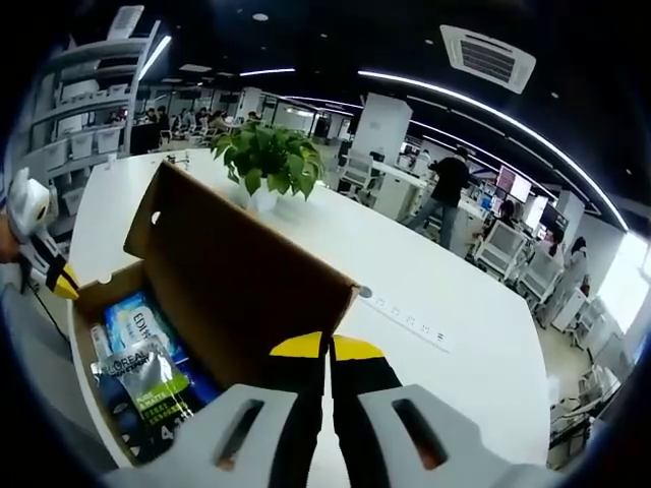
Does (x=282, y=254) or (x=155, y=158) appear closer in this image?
(x=282, y=254)

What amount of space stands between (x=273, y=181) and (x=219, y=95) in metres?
6.834

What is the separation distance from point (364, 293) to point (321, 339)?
1.310 feet

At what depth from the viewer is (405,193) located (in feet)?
9.493

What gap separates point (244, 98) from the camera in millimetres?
5225

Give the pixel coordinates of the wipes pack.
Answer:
(134,323)

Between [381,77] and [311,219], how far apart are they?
425.3cm

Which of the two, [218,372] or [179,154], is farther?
[179,154]

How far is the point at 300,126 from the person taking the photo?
5665 millimetres

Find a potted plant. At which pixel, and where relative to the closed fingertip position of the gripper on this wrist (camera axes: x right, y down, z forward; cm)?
(267, 158), offset (-18.1, -29.2, 44.0)

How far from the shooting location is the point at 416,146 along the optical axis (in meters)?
5.332

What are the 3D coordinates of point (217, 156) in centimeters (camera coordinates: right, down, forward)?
(-35.6, -27.7, 59.8)

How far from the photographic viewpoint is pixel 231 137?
0.567m

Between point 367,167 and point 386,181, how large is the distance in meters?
0.412

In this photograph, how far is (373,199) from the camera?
10.923 ft

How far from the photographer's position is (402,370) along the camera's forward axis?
0.317m

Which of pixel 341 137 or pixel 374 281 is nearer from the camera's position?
pixel 374 281

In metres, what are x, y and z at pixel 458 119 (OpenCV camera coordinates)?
(3.295, -3.030, 3.972)

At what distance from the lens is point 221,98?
16.212 ft
